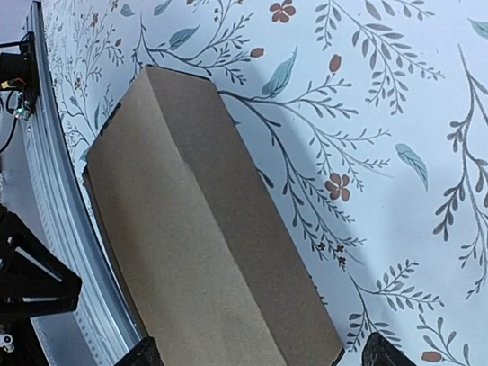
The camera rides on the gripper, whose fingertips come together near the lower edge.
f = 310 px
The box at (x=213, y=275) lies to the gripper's left.
